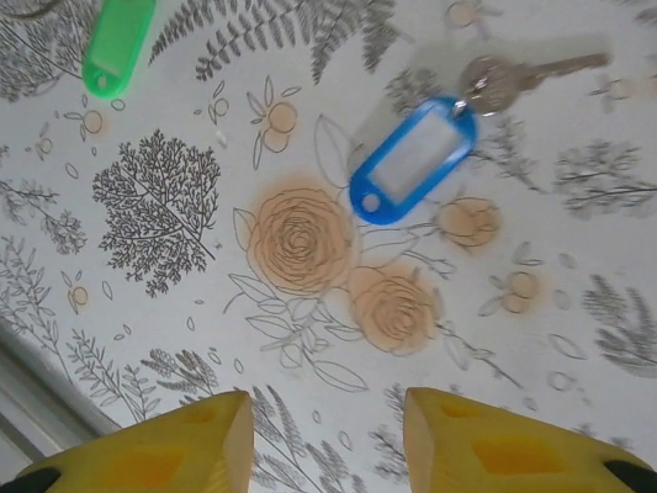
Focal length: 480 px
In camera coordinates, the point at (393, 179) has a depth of 0.158 meters.
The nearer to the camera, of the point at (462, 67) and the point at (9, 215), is the point at (462, 67).
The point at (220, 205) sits 0.178 meters from the camera.
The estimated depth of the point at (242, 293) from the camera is 0.179 meters.
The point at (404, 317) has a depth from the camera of 0.164 meters.
